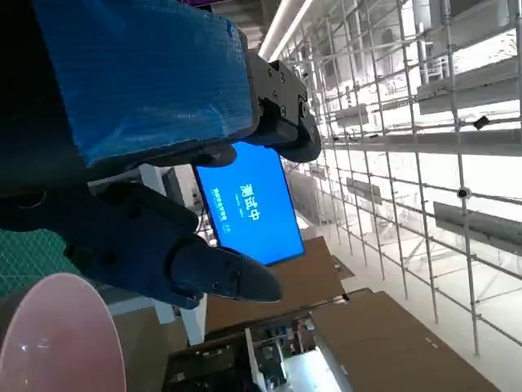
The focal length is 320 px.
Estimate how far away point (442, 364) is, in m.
2.41
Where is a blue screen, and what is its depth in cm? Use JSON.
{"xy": [249, 214], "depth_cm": 121.6}
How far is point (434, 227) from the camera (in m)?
3.20
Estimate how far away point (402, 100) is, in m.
3.28
